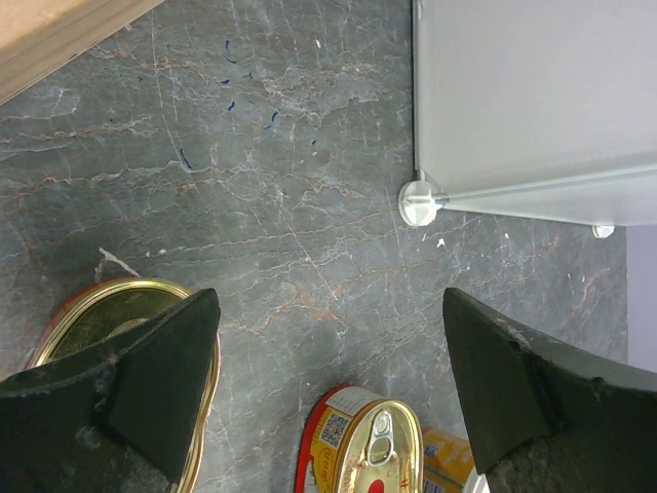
Looking at the oval tin near column 113, row 318 and the spot at pixel column 223, row 271, the one further back is the spot at pixel column 223, row 271.
Looking at the spot at pixel column 242, row 46 and the spot at pixel column 80, row 454, the one further back is the spot at pixel column 242, row 46.
Looking at the spot at pixel column 382, row 57 and the spot at pixel column 546, row 72, the one further back is the spot at pixel column 382, row 57.
Looking at the spot at pixel column 150, row 187 and the spot at pixel column 472, row 278, the one further back is the spot at pixel column 472, row 278.
The vector from the spot at pixel column 546, row 72 to the oval tin near column 113, row 318 has a length of 26.7 centimeters.
